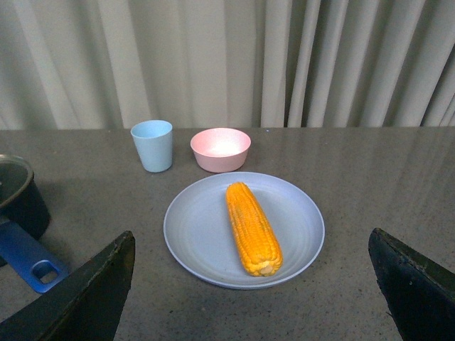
is the corn thinner than 100 millimetres across
Yes.
The corn — depth (mm)?
About 356 millimetres.
